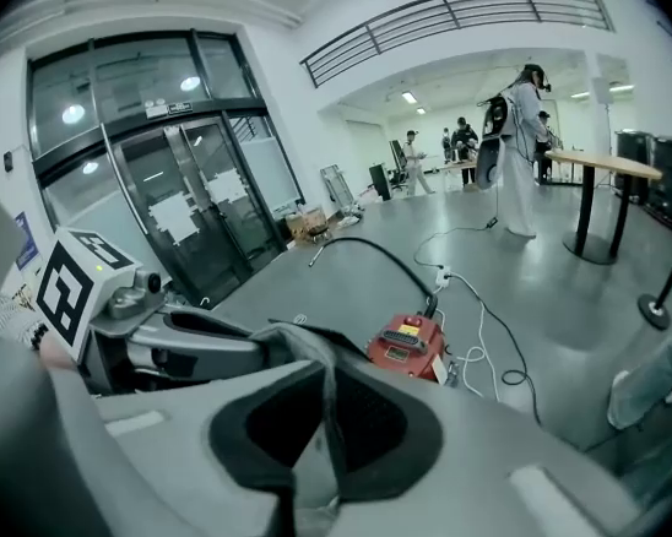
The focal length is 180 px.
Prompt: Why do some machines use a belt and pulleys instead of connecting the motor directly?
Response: A belt and pulleys can change the speed and turning force while carrying power to a part away from the motor.

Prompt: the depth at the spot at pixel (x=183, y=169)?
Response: 5.8 ft

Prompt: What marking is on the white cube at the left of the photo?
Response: It has bold black-and-white square patterns, like a visual tracking marker.

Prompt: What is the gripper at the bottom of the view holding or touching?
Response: Grey fabric or a bag-like item, it seems

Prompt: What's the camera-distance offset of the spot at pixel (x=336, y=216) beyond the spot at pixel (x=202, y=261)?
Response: 5.5 ft

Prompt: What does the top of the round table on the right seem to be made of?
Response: Wood, or something wood-like

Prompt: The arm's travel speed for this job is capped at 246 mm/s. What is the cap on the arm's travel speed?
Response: 246 mm/s

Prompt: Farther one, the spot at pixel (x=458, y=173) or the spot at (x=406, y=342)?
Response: the spot at pixel (x=458, y=173)

